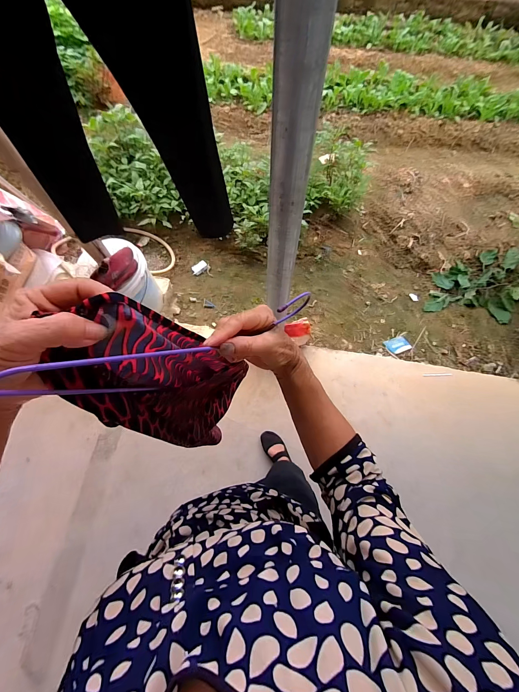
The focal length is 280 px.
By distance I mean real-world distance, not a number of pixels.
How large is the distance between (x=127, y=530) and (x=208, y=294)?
3.933 ft

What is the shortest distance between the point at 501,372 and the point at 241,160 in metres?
1.937

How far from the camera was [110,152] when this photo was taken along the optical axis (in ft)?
5.715

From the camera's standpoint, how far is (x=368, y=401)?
1.310 metres

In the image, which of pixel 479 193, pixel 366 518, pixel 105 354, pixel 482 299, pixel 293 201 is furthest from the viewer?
pixel 479 193

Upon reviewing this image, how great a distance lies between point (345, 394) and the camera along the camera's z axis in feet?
4.295

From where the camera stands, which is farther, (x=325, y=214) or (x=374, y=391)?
(x=325, y=214)

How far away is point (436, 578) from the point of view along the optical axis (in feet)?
0.707

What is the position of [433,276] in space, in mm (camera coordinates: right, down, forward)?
(1031, -410, 1651)

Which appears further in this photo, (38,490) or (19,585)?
(38,490)

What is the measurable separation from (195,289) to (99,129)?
1.205 metres

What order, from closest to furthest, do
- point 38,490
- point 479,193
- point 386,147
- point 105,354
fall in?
1. point 105,354
2. point 38,490
3. point 479,193
4. point 386,147

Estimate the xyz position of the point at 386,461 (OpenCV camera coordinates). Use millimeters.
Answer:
(590, 538, 1315)

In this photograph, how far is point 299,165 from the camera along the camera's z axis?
1.592 ft

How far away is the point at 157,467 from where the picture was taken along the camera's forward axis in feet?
3.925

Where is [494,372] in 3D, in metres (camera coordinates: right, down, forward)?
(1.189, 0.131, 1.421)

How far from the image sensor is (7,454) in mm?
1220

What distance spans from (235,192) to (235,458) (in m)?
1.502

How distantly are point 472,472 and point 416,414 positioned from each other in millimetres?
295

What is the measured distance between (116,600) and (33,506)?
4.182 ft

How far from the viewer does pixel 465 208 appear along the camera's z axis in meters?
1.776

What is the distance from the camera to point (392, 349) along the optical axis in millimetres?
1468
